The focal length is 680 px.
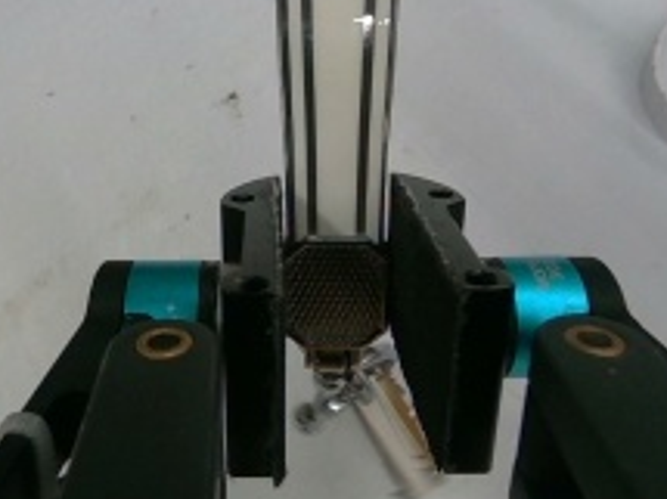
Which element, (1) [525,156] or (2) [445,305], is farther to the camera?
(1) [525,156]

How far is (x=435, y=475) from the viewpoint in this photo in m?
0.200

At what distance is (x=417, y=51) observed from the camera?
0.251 metres

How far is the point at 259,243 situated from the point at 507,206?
0.496 feet

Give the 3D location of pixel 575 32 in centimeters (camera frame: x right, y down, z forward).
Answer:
(8.4, -7.6, 23.9)

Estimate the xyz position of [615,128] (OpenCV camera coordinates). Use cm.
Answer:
(9.0, -3.9, 22.5)

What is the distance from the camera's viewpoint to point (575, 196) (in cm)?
22.0

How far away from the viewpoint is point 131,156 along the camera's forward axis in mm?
263

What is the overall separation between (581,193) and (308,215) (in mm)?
137

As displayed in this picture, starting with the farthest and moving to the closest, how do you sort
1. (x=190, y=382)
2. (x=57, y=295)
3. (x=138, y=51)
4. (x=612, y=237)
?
(x=138, y=51)
(x=57, y=295)
(x=612, y=237)
(x=190, y=382)

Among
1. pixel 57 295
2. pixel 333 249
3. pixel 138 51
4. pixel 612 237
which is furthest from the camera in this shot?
pixel 138 51

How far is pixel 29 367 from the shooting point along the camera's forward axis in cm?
24.0

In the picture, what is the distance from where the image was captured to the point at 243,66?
10.48 inches

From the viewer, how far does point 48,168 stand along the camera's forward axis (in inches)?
10.65

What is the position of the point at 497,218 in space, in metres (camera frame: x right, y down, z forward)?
(0.052, -0.010, 0.223)

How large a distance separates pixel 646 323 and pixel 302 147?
0.469 ft

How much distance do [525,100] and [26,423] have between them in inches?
8.17

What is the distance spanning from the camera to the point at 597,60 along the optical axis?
0.234m

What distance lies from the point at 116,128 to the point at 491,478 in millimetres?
190

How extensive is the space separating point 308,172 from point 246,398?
3.8cm

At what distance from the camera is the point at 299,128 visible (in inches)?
3.89

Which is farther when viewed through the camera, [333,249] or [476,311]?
[333,249]
